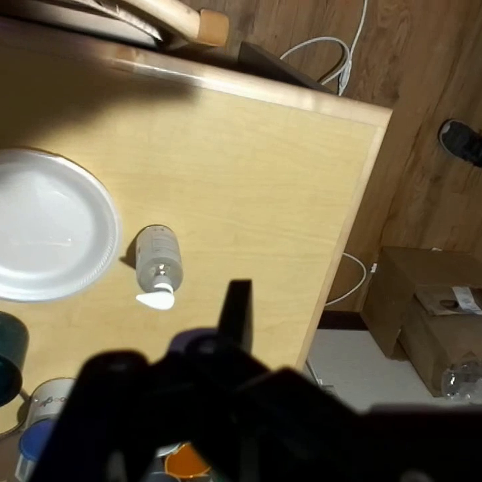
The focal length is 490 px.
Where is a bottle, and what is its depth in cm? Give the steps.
Location: (158, 264)
Endpoints: (135, 268), (182, 265)
Apparent size = √((182 - 135)² + (268 - 265)²) = 47 px
Physical size ≈ 5.8 cm
Depth = focal length · physical size / apparent size = 490 · 5.8 / 47 = 60.5 cm
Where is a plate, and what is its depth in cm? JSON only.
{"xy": [25, 223], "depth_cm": 63.3}
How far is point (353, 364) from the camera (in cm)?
173.7
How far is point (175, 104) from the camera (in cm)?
62.3
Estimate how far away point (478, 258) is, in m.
2.069
